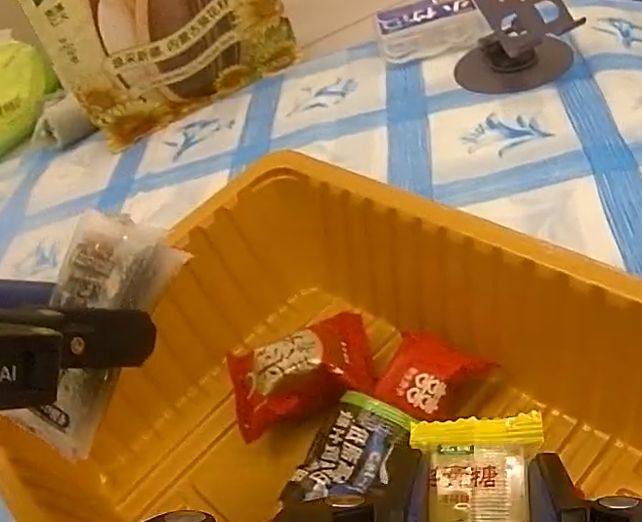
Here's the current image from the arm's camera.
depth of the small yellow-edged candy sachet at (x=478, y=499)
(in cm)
12.7
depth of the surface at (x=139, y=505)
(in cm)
32.4
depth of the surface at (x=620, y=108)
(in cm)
42.3
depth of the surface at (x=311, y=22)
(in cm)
68.6
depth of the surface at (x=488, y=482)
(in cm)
12.9
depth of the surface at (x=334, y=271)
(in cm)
37.4
